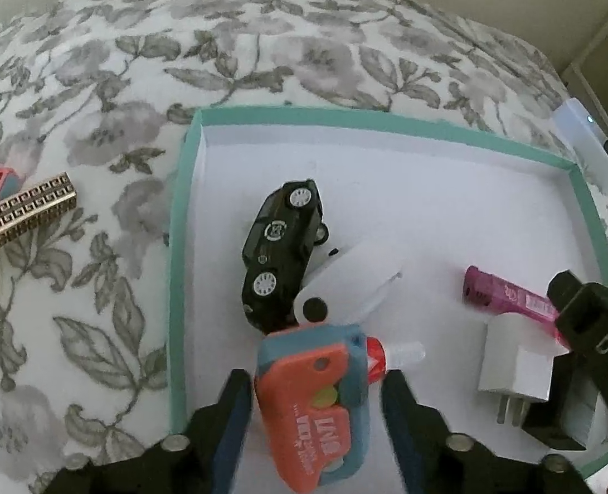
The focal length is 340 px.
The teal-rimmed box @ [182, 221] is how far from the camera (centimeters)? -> 15.5 cm
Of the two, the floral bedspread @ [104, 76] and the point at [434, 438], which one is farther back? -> the floral bedspread @ [104, 76]
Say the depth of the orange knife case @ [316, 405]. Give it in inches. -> 4.1 in
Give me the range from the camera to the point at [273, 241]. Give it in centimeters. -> 14.7 cm
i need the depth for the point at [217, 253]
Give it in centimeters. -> 17.3 cm
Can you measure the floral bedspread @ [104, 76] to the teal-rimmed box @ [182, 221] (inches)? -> 7.1 in
